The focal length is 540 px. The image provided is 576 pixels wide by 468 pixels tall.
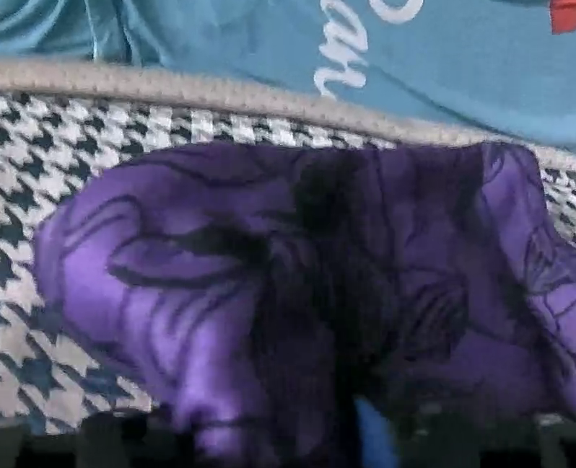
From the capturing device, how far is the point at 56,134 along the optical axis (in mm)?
222

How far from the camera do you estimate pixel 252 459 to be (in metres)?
0.100

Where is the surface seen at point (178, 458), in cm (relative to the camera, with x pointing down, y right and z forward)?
(4.3, -2.1, 9.6)

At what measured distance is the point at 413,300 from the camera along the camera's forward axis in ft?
0.608

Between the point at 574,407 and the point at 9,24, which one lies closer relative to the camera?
the point at 574,407

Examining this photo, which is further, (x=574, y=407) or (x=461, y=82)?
(x=461, y=82)

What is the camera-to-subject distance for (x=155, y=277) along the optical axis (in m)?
0.118

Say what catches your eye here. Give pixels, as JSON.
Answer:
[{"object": "purple garment", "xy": [338, 270]}]

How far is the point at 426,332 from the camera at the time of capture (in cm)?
17.9

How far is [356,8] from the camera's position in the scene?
33.4 cm

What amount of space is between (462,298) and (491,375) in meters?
0.032

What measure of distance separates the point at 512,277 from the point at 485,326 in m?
0.031

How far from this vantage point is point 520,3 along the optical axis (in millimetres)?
358

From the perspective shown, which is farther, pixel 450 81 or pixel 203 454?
pixel 450 81

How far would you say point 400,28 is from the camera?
1.138 ft

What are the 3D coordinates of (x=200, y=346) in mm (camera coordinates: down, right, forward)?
(23, -18, 109)

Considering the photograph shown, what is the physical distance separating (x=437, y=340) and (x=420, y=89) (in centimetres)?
23.9

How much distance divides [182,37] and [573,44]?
1.029 ft
